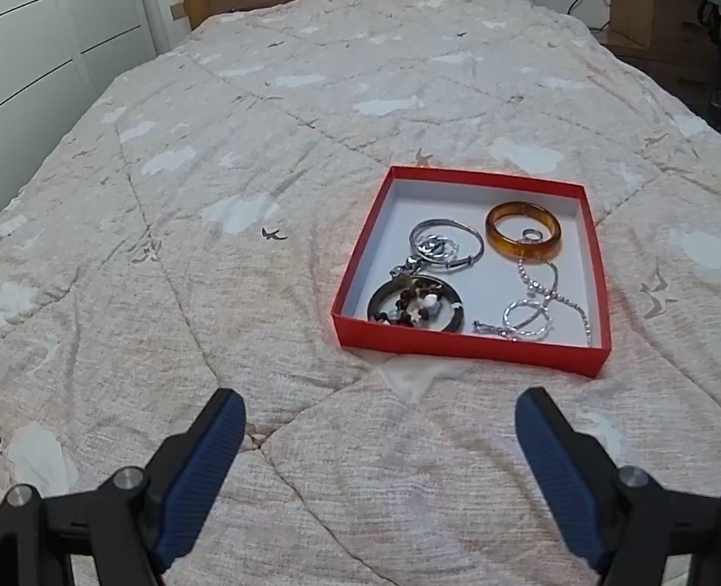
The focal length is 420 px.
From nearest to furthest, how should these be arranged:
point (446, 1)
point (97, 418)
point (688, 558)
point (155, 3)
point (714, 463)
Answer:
point (688, 558) < point (714, 463) < point (97, 418) < point (446, 1) < point (155, 3)

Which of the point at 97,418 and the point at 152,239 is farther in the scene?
the point at 152,239

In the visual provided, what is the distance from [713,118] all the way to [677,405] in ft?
5.59

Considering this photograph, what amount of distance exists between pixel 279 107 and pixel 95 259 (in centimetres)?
42.7

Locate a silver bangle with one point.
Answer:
(446, 242)

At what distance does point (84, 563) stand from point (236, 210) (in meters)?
0.40

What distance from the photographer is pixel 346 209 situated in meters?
0.44

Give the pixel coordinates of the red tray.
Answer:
(458,348)

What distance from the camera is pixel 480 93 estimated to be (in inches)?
25.53

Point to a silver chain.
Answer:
[533, 311]

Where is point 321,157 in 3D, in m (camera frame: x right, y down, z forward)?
(-0.053, -0.178, 0.532)

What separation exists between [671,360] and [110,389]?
0.48 m

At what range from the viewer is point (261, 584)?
20.7cm

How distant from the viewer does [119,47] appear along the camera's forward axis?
142.9 centimetres

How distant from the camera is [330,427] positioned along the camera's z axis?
0.901 ft

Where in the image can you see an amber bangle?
(523, 232)

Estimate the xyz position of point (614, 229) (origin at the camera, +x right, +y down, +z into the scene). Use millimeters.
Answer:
(258, -64, 367)

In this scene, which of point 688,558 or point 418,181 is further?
point 418,181

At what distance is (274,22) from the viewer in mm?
1206

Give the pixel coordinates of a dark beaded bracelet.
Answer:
(416, 304)

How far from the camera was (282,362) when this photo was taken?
319 mm

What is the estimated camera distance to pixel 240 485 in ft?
0.84
